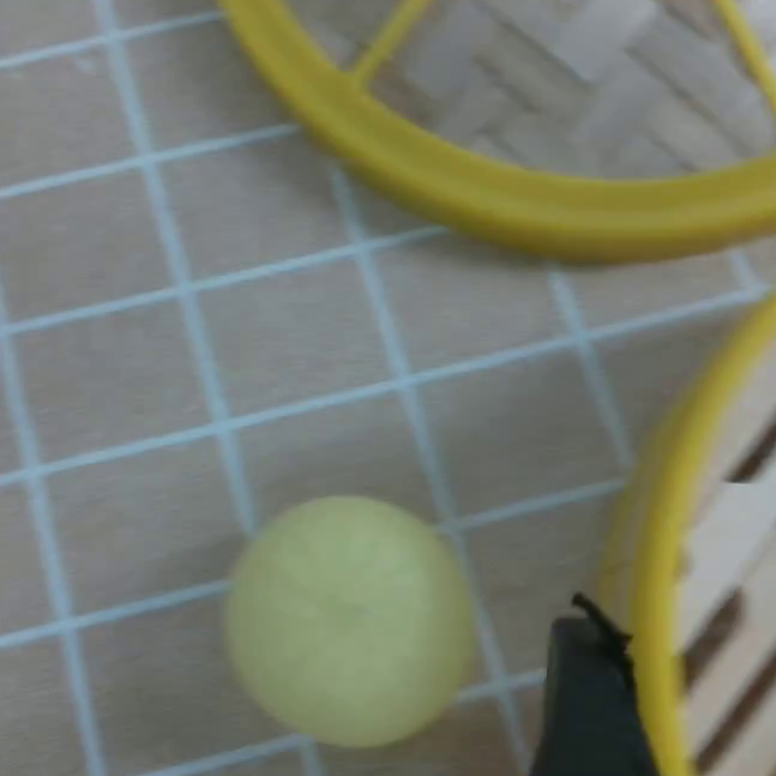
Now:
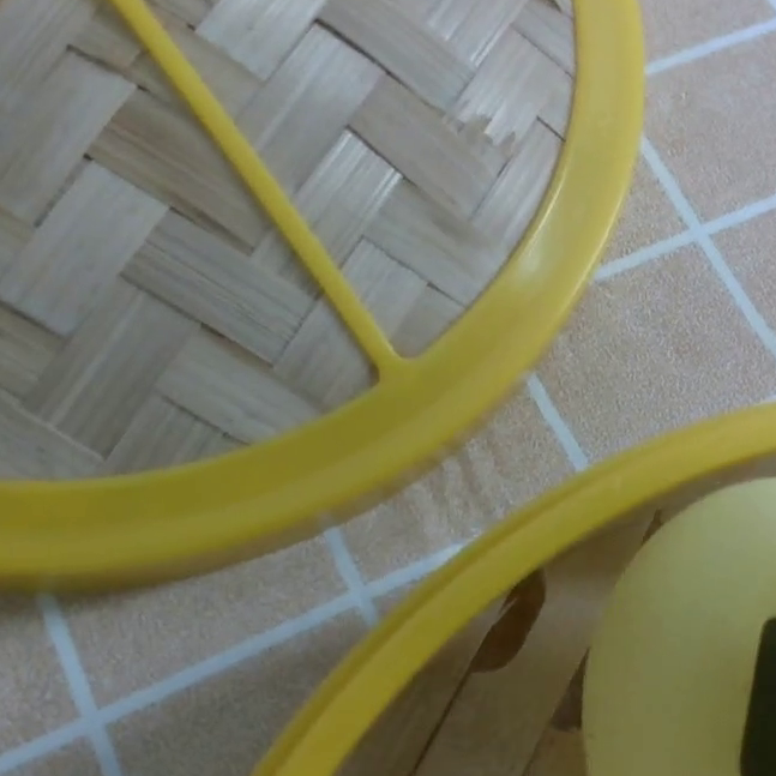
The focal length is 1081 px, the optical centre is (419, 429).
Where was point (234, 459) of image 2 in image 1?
[689, 178]
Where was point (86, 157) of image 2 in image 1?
out of view
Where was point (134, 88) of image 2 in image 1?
out of view
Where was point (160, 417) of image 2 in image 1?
[645, 145]
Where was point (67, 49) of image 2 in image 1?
out of view
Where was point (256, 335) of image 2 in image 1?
[712, 99]
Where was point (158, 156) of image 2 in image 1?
out of view
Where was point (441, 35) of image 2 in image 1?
out of view
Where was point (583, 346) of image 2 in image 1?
out of view
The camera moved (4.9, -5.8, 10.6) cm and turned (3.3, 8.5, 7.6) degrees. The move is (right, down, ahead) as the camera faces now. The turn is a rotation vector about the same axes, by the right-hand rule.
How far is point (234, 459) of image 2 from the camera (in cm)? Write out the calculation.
Match in image 1: (689, 178)
Lens distortion: small
Corrected for the turn = (689, 178) rotated by (-3.3, -8.5, -7.6) degrees = (492, 226)
Shift in x = 492 - 234 = 258 px
Pixels from centre = 492 - 419 = 73 px
Depth = (focal length × move right - pixels from centre × move ahead) / shift = (1081 × 4.9 - 73 × 10.6) / 258 = (5296.9 - 773.8) / 258 = 4523.1 / 258 = 17.5 cm
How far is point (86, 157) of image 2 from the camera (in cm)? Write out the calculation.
Match in image 1: out of view, so can't triangulate
Depth by eye ≈ 18.2 cm
